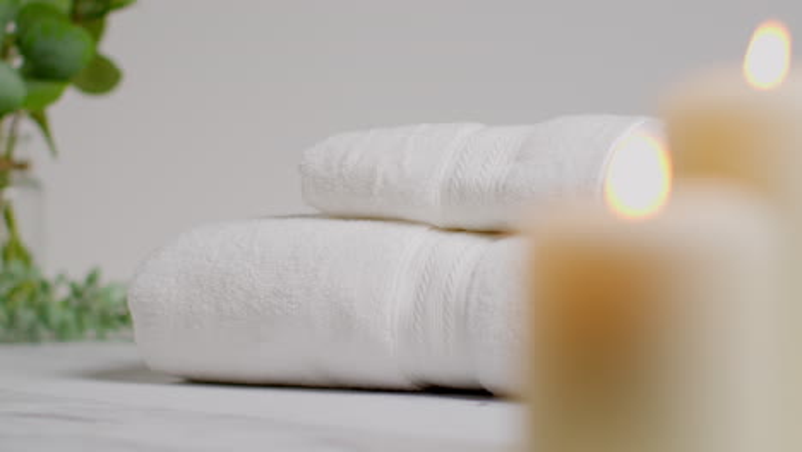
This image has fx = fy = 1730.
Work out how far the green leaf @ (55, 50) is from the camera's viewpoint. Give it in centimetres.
114.7 centimetres
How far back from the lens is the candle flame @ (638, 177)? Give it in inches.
19.8 inches
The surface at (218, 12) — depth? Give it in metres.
1.543 metres
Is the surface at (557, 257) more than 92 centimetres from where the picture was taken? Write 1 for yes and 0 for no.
0
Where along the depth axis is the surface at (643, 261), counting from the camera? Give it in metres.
0.487 metres
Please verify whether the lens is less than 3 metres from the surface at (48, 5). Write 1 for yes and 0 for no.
1
